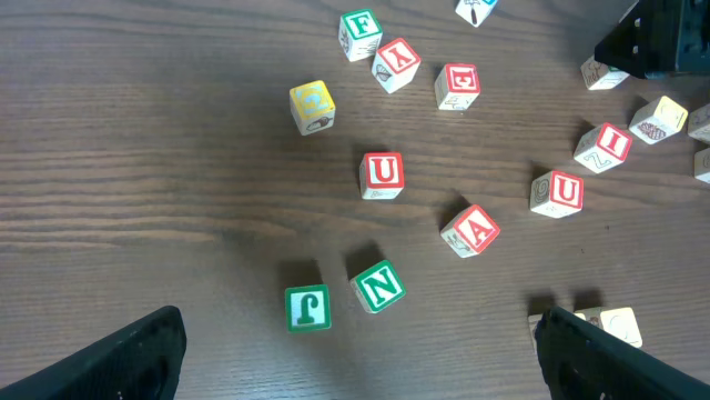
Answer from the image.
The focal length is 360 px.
Is the green block located at 306,298 right of the gripper or left of it?
left
Along the approach axis only, how far from the fingertips to the yellow-faced cube located at 312,100? Round it. Spell it out.
twenty-three centimetres
Give the horizontal offset in the image from the fingertips to the yellow-faced cube located at 312,100. Round it. Spell it out.
four centimetres to the left
